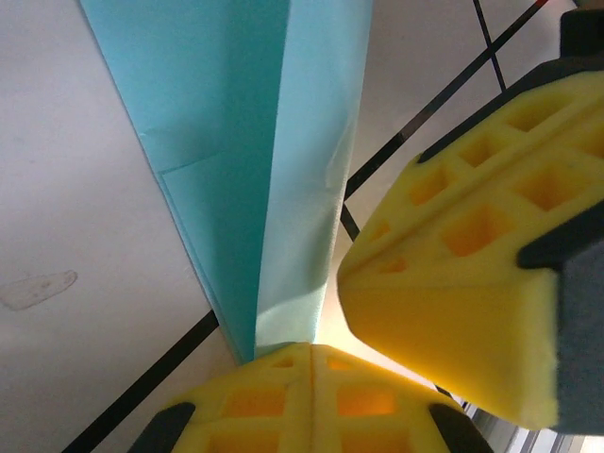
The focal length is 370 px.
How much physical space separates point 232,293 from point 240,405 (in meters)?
0.022

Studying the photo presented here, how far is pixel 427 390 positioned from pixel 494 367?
16mm

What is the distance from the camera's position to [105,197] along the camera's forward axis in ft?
0.227

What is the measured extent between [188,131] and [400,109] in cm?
7.0

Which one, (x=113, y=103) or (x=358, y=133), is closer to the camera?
(x=113, y=103)

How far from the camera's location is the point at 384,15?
4.33 inches

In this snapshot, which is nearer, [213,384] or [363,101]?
[213,384]

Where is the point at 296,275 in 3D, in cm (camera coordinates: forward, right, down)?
(8.5, -0.1, 1.1)

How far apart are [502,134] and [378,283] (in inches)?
1.51

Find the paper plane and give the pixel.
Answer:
(274, 170)

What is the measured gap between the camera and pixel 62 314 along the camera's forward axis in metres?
0.066

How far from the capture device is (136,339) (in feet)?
0.240

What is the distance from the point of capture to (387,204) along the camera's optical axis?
0.274 ft

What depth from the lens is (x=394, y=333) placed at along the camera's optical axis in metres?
0.070

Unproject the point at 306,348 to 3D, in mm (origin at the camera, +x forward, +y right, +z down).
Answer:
(87, 1, 28)

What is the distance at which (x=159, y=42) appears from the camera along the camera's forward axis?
69mm

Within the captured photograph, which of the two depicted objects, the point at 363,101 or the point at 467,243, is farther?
the point at 363,101

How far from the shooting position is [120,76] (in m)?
0.069
